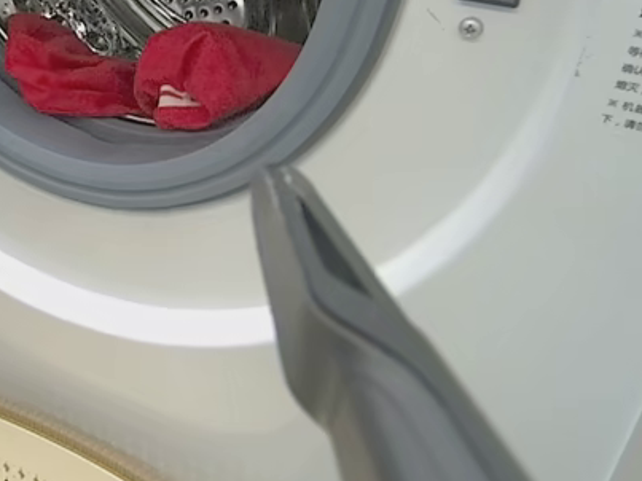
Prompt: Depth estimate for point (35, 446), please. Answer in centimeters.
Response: 49.2 centimeters

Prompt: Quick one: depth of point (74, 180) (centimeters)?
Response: 41.8 centimeters

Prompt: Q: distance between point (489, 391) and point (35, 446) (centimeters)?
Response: 27.8 centimeters

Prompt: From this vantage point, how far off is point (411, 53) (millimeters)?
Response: 334 millimeters

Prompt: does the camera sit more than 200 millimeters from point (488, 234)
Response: yes

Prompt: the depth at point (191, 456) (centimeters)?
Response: 48.3 centimeters

